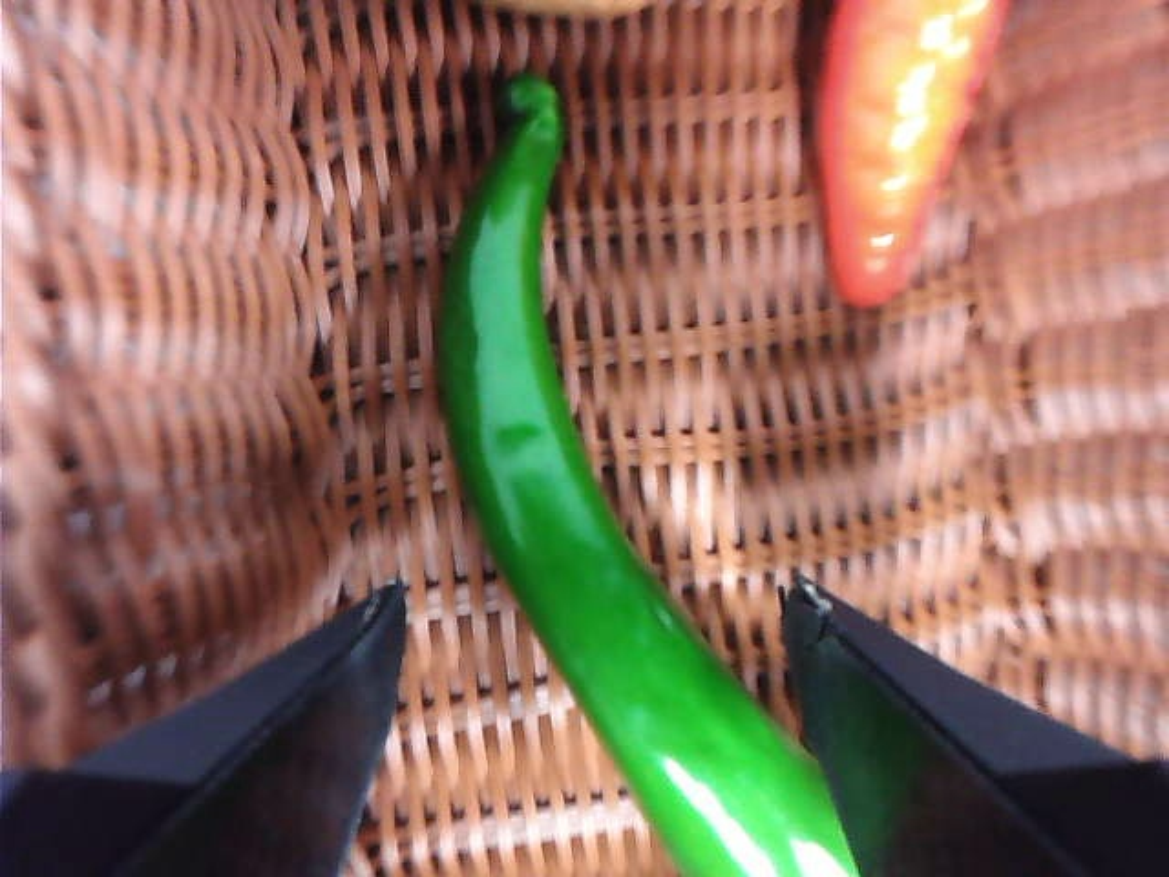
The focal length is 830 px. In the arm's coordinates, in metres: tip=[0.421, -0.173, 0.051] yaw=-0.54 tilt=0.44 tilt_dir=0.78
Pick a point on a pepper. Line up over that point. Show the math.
Pepper: at (550, 496)
Spot straight below the gripper: (597, 607)
Error right in the image ≈ -0.007 m
Error up in the image ≈ 0.018 m
Image right, in the arm's axes = (cos(yaw), sin(yaw)) = (cos(-0.54), sin(-0.54)) = (0.858, -0.514)
Image up, in the arm's axes = (-sin(yaw), cos(yaw)) = (0.514, 0.858)
Move = error right × image right + error up × image up = -0.007 × (0.858, -0.514) + 0.018 × (0.514, 0.858) = (0.003, 0.019) m
Target = tip + move = (0.421, -0.173) + (0.003, 0.019) = (0.424, -0.154) m
Length of the move = √(0.003² + 0.019²) = 0.019 m
Already lined up (within 0.02 m)? 0.019 < 0.02, so yes
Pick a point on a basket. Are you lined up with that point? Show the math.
Basket: at (185, 366)
Spot straight below the gripper: (597, 607)
Error right in the image ≈ -0.061 m
Error up in the image ≈ 0.037 m
Image right, in the arm's axes = (cos(yaw), sin(yaw)) = (cos(-0.54), sin(-0.54)) = (0.858, -0.514)
Image up, in the arm's axes = (-sin(yaw), cos(yaw)) = (0.514, 0.858)
Move = error right × image right + error up × image up = -0.061 × (0.858, -0.514) + 0.037 × (0.514, 0.858) = (-0.033, 0.063) m
Target = tip + move = (0.421, -0.173) + (-0.033, 0.063) = (0.388, -0.110) m
Length of the move = √((-0.033)² + 0.063²) = 0.071 m
Lined up (within 0.02 m)? 0.071 ≥ 0.02, so no
